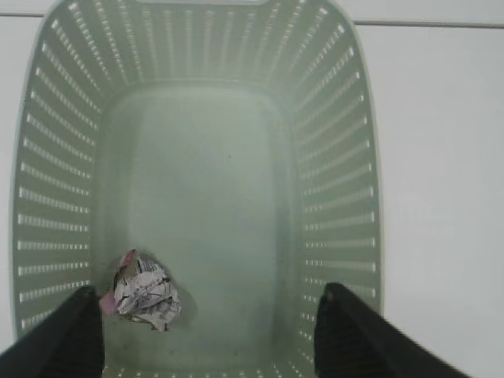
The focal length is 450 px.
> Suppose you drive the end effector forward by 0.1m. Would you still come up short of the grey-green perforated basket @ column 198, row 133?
Yes
